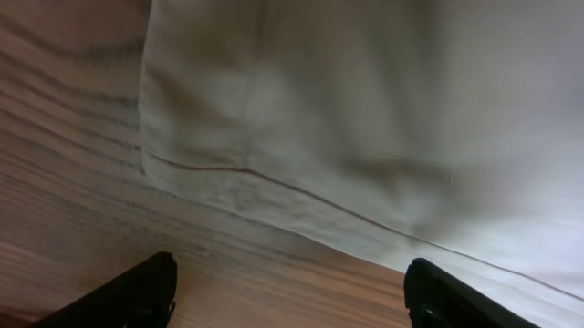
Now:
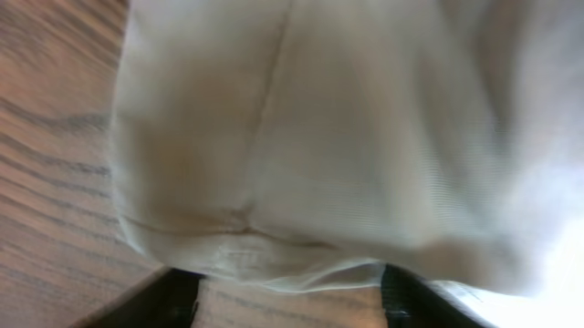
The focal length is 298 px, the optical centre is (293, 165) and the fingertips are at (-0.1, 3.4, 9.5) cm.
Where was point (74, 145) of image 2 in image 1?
[96, 76]
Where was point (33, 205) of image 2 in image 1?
[64, 134]
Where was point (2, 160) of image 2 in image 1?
[33, 91]
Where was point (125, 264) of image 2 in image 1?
[148, 190]
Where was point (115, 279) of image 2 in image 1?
[141, 203]
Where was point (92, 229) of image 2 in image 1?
[118, 157]
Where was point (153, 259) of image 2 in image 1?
[171, 188]
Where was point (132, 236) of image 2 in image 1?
[155, 169]
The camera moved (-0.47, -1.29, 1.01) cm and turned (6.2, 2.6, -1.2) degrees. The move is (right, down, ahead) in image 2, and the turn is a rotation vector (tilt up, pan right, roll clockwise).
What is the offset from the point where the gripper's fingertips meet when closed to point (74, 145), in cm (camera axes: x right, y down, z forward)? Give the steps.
Same point in image 1: (96, 76)
Lens distortion: small
Without the rotation = (96, 76) rotated by (-6.2, -2.6, 1.2) degrees = (83, 104)
Disparity in y = 104 - 145 = -41 px
Pixels from centre = 104 - 165 = -61 px
Depth = (focal length * move down - pixels from centre * move ahead) / disparity = (298 * (-1.29) - (-61) * 1.01) / (-41) = (-384.42 - (-61.61)) / (-41) = -322.81 / (-41) = 7.9 cm
Right of the camera = (x - centre x) * depth / focal length = (74 - 293) * 7.9 / 298 = -5.8 cm
Down from the camera = (y - centre y) * depth / focal length = (145 - 165) * 7.9 / 298 = -0.5 cm
From the fingertips = (right, down, depth) - fingertips = (-5.8, -0.5, 7.9) - (-0.1, 3.4, 9.5) = (-5.7, -3.9, -1.6) cm
Between the fingers? no
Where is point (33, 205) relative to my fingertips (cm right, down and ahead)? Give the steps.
Same point in image 1: (64, 134)
Lens distortion: small
Without the rotation = (64, 134) rotated by (-6.2, -2.6, 1.2) degrees = (44, 161)
Disparity in y = 161 - 205 = -44 px
Pixels from centre = 161 - 165 = -4 px
Depth = (focal length * move down - pixels from centre * move ahead) / disparity = (298 * (-1.29) - (-4) * 1.01) / (-44) = (-384.42 - (-4.04)) / (-44) = -380.38 / (-44) = 8.6 cm
Right of the camera ≈ -7.7 cm
Down from the camera ≈ 1.2 cm
From the fingertips = (right, down, depth) - fingertips = (-7.7, 1.2, 8.6) - (-0.1, 3.4, 9.5) = (-7.6, -2.2, -0.9) cm
Between the fingers? no
